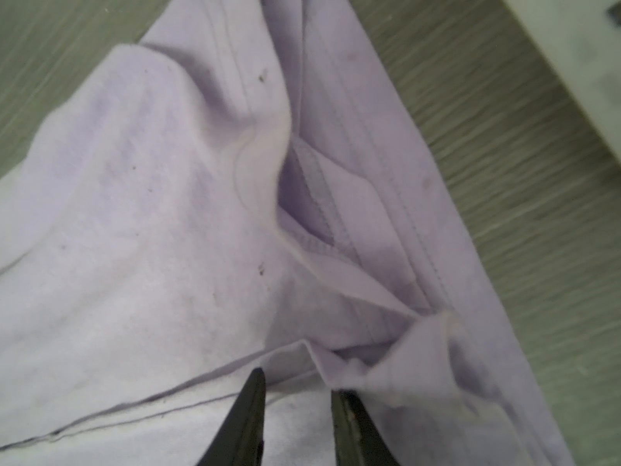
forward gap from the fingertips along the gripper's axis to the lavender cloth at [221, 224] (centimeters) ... 3.0
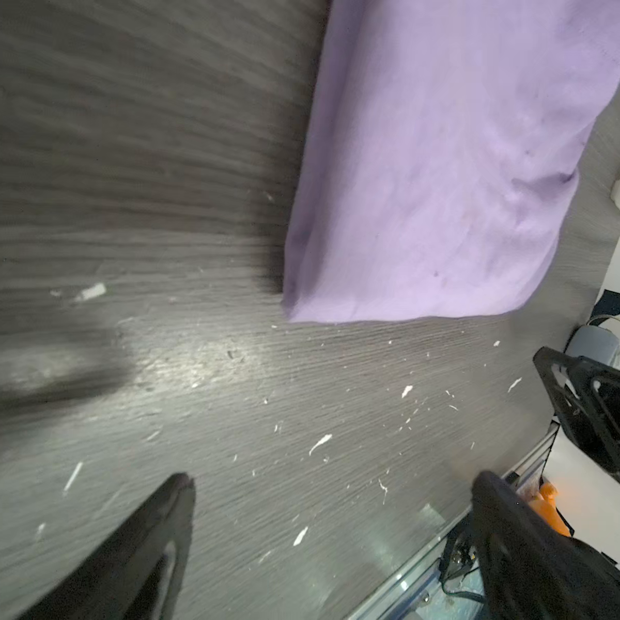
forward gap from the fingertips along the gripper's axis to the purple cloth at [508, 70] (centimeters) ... 14.0
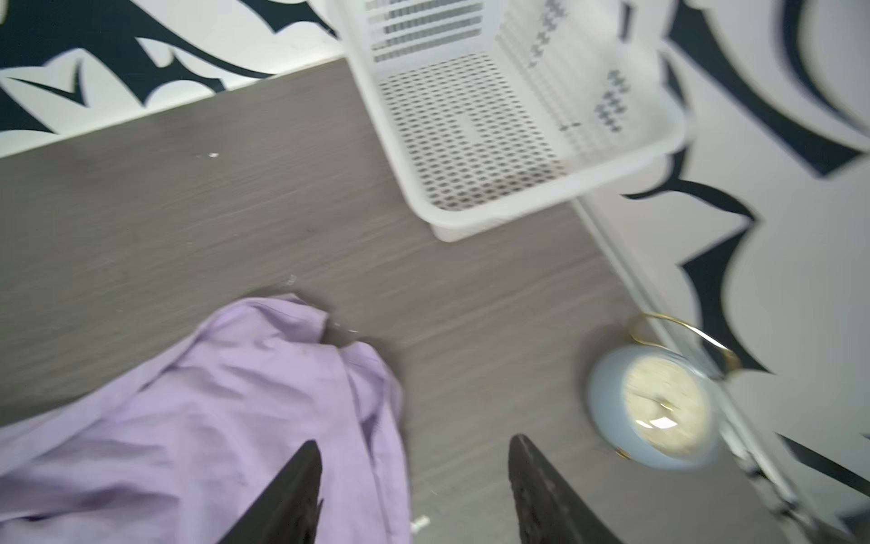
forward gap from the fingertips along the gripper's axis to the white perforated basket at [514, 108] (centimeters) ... 37.9
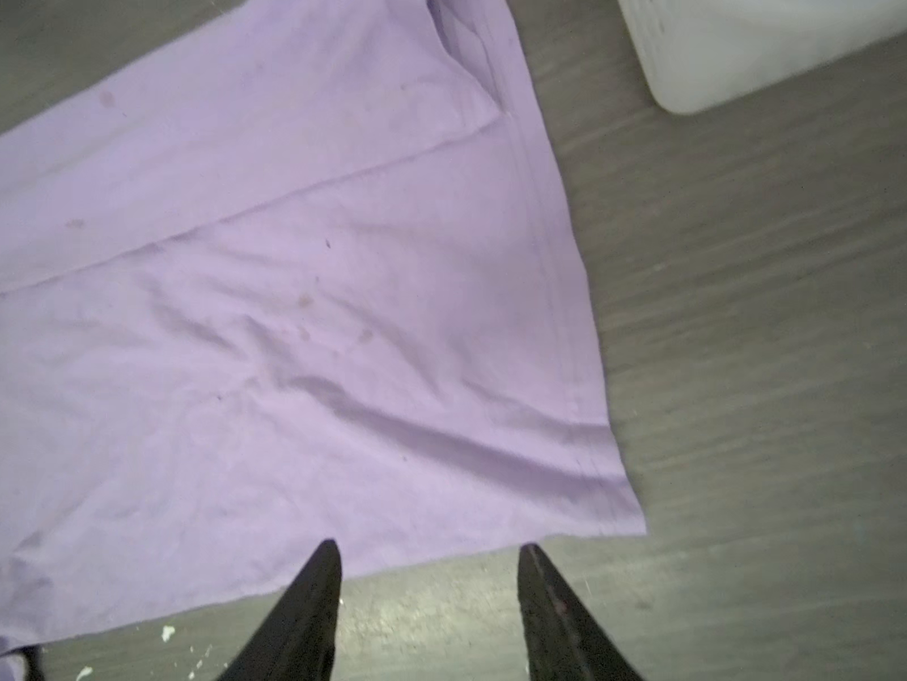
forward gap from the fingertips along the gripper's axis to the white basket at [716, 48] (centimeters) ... 9.4
